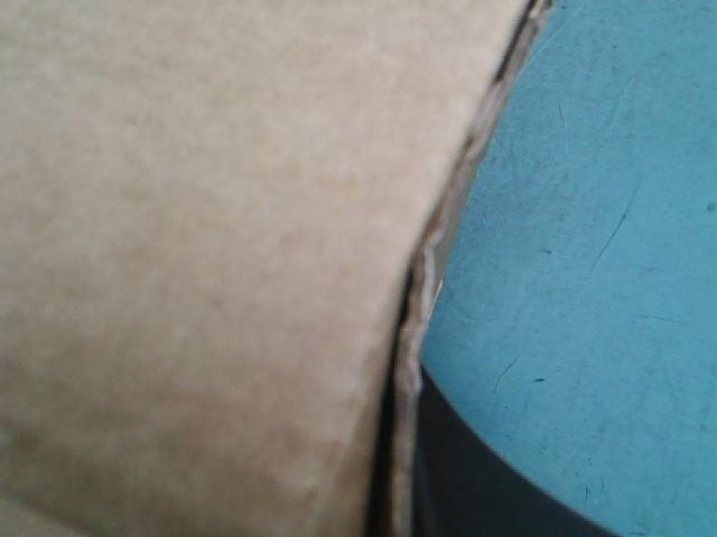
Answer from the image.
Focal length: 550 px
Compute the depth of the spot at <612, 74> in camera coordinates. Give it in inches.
10 inches

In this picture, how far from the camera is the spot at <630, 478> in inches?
9 inches

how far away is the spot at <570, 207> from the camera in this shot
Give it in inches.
10 inches

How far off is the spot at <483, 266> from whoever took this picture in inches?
10 inches

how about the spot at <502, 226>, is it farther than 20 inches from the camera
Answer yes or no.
no

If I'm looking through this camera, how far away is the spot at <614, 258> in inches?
10 inches

